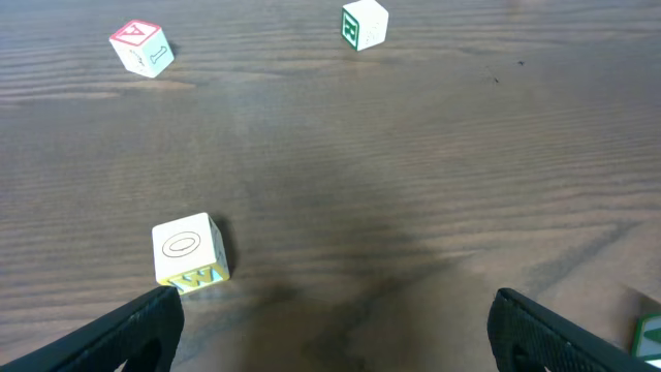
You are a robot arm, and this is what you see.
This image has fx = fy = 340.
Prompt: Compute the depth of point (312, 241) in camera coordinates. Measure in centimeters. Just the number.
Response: 20.6

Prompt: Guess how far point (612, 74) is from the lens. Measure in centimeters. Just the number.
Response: 29.6

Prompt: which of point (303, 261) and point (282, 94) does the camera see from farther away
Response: point (282, 94)

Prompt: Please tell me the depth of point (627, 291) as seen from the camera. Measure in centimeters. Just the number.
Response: 19.2

